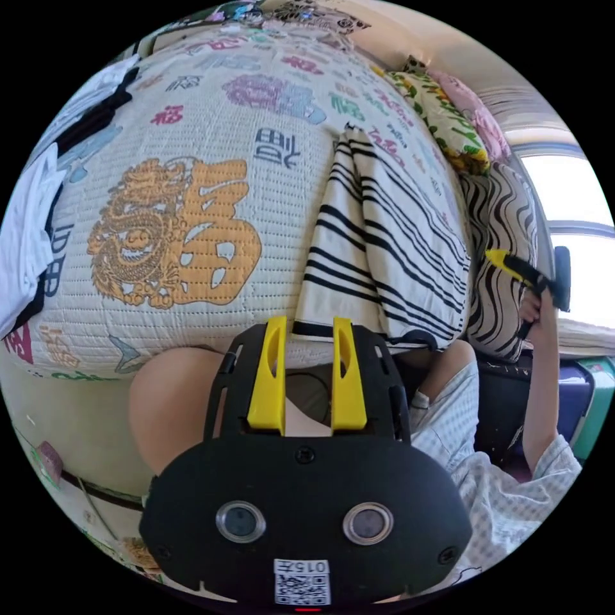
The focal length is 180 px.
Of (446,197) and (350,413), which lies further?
(446,197)

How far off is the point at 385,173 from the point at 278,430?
39.8cm

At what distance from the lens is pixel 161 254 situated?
14.4cm

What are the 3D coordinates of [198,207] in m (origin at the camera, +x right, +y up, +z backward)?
(-0.125, 0.119, -0.159)

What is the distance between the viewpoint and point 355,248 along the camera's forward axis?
0.833 ft

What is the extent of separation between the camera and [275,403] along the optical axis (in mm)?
67

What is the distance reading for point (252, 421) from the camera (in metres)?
0.060

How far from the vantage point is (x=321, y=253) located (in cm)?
22.2

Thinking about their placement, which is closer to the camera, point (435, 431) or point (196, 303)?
point (196, 303)

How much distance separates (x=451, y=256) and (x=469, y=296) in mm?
353

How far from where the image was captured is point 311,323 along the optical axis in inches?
8.55

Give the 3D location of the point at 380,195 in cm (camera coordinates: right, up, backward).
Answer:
(11.9, 19.8, -25.1)

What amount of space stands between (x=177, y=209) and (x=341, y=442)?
244mm

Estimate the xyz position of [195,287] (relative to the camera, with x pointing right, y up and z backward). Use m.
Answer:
(-0.118, 0.027, -0.162)

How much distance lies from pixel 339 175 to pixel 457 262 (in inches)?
18.63

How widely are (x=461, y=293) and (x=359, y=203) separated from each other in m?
0.478

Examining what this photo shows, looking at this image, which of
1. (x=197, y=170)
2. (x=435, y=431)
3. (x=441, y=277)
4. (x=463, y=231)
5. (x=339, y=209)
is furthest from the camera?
(x=463, y=231)

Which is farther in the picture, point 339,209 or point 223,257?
point 339,209

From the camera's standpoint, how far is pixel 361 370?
0.081 metres

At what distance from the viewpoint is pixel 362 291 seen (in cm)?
26.2

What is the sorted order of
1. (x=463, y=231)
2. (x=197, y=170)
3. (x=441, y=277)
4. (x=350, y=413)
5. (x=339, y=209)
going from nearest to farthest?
(x=350, y=413), (x=197, y=170), (x=339, y=209), (x=441, y=277), (x=463, y=231)

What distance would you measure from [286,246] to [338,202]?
0.355ft

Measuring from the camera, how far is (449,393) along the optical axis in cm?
39.3
